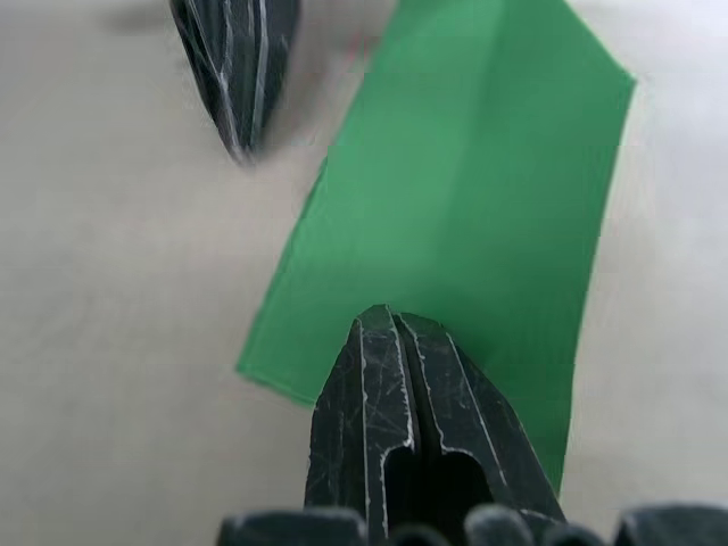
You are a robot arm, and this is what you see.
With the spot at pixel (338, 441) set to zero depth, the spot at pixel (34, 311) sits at 36 millimeters.
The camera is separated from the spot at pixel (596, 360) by 100 millimeters.
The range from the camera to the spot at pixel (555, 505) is 55 millimeters.
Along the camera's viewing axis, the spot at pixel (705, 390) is 102 millimeters out.
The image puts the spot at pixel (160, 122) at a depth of 119 millimeters.
